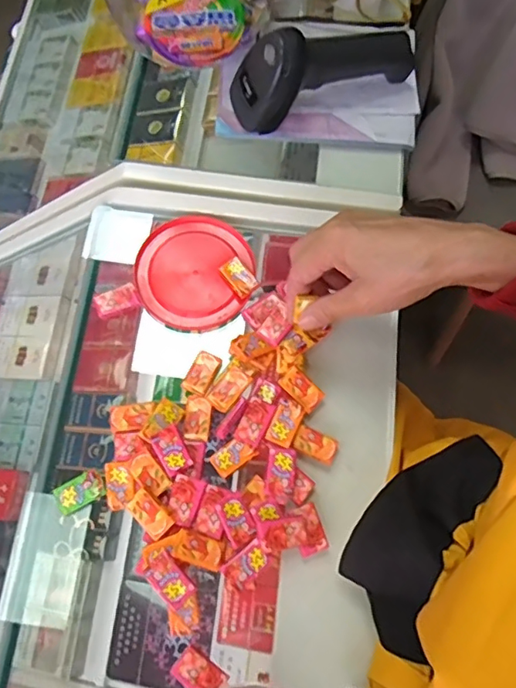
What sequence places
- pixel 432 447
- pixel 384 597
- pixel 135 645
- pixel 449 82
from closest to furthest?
pixel 384 597, pixel 432 447, pixel 135 645, pixel 449 82

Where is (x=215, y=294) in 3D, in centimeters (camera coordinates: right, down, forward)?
(-3.6, -4.3, 46.1)

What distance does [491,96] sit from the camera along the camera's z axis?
94.9 cm

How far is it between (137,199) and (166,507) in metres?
0.266

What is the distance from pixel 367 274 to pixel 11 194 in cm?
63.5

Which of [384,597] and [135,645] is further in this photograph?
[135,645]

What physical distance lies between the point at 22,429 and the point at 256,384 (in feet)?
1.198

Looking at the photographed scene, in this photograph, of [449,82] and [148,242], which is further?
[449,82]

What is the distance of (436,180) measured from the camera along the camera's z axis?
38.06 inches

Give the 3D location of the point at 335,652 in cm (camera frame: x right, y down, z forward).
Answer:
(5.5, 22.0, 38.4)

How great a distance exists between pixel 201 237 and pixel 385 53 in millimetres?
243

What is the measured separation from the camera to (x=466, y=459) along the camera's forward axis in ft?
1.262

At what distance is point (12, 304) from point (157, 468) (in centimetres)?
42.3

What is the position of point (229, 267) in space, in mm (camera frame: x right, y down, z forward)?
(-25, -64, 457)

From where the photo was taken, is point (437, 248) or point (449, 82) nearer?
point (437, 248)

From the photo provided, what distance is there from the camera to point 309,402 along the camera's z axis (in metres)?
0.429

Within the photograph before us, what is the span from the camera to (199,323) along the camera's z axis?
454 mm

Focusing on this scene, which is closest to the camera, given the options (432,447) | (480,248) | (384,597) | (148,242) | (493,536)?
(493,536)

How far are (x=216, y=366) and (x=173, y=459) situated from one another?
0.270 ft

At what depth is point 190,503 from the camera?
15.59 inches

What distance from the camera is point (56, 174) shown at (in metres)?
0.771

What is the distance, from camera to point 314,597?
39.8cm

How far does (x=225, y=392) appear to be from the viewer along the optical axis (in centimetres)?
42.3
